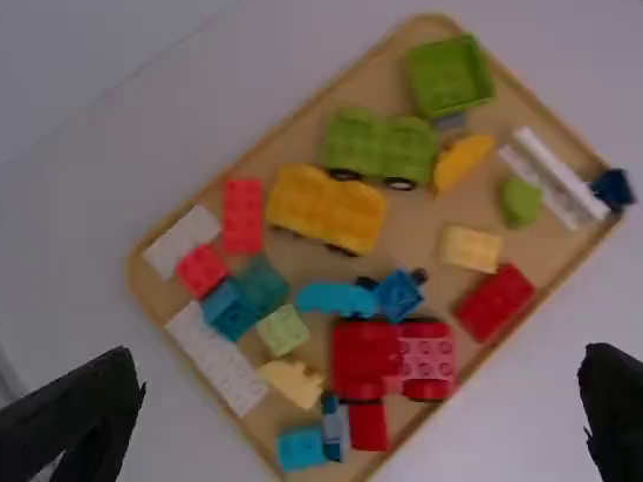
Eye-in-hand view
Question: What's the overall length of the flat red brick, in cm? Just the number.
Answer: 6.6

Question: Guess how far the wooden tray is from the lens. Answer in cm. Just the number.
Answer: 37.8

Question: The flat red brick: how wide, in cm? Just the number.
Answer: 3.3

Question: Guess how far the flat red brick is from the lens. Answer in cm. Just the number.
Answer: 39.2

